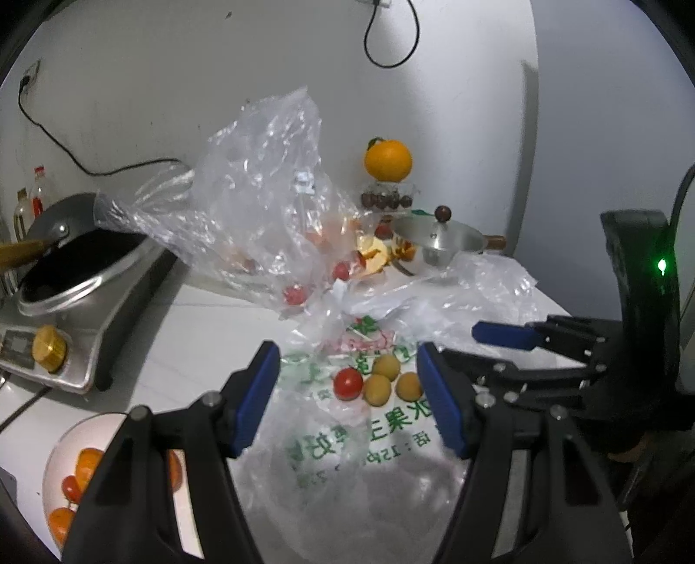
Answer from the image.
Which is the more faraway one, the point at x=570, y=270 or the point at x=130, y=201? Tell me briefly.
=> the point at x=570, y=270
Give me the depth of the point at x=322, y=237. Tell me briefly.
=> 13.1 inches, roughly.
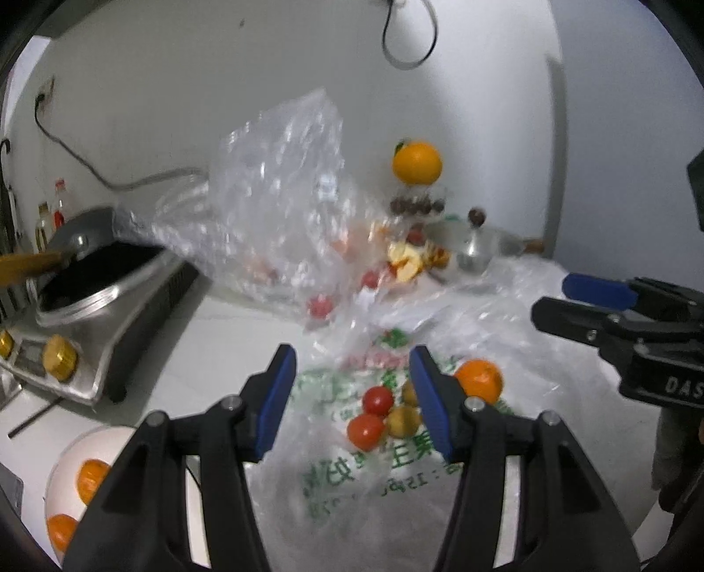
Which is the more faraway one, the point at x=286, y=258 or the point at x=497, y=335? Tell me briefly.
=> the point at x=286, y=258
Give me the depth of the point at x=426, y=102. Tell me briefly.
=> 19.7 inches, roughly.
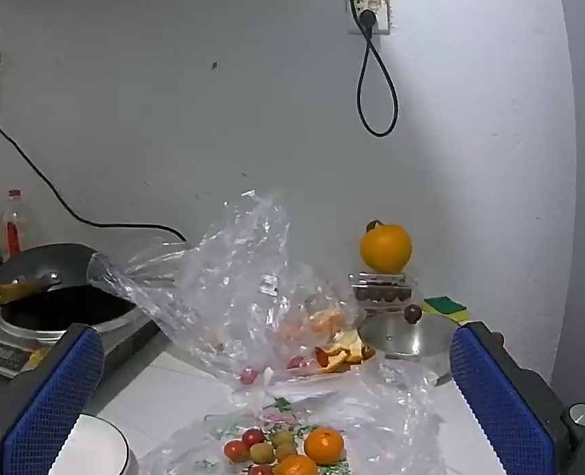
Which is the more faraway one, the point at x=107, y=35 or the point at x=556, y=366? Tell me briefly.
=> the point at x=107, y=35
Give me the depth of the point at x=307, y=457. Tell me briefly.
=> 15.4 inches, roughly.
